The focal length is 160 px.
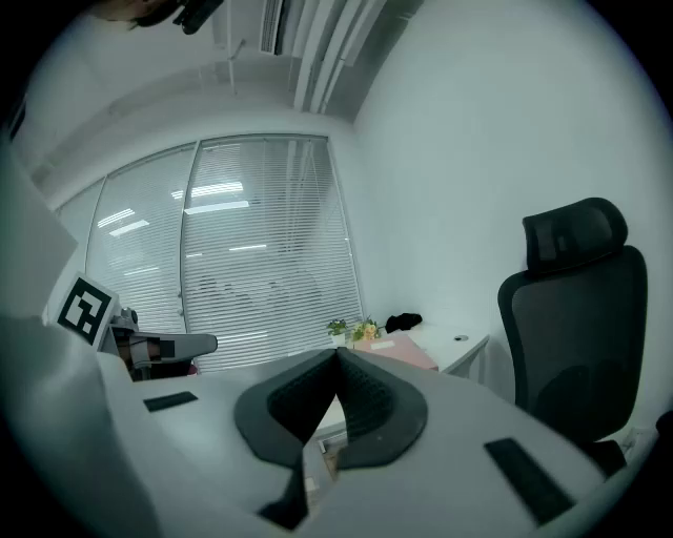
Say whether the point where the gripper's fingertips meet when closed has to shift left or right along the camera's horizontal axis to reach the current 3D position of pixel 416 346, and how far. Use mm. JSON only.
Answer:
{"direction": "right", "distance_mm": 293}

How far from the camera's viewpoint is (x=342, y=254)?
106.2cm

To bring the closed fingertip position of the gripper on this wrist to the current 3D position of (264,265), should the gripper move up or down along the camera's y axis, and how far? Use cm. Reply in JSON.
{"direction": "up", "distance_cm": 7.8}

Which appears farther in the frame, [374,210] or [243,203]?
[374,210]

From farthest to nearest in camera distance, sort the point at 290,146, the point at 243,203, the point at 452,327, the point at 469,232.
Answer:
the point at 290,146 > the point at 243,203 > the point at 452,327 > the point at 469,232

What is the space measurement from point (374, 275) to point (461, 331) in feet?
1.992

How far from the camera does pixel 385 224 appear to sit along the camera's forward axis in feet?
3.687

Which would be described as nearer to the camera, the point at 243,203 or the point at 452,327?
the point at 452,327

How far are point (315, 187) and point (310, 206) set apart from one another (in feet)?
0.560

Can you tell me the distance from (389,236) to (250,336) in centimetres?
110.5

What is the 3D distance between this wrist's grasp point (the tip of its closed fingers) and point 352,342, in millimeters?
826

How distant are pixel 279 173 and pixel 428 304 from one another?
4.305 feet

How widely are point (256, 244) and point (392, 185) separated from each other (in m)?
0.963

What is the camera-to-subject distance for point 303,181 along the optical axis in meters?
1.055

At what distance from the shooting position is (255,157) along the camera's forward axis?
96.8 centimetres

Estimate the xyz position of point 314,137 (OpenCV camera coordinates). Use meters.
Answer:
(-0.191, -1.153, 1.142)

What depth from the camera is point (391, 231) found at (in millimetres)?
1070

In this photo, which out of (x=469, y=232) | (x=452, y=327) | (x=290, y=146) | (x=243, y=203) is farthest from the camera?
(x=290, y=146)

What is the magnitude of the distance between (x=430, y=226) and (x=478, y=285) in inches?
15.10

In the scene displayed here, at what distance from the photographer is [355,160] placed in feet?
3.926

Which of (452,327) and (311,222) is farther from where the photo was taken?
(311,222)

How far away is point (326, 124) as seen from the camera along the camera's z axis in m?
1.190

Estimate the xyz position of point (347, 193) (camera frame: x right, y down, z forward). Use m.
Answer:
(0.078, -0.560, 1.107)

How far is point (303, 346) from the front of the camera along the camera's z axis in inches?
34.62

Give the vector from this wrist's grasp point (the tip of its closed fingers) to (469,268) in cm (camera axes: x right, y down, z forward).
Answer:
(59.9, -5.8, 48.5)

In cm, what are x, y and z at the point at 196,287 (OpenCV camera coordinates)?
(-80.8, 10.2, 73.6)

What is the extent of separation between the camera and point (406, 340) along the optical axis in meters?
0.573
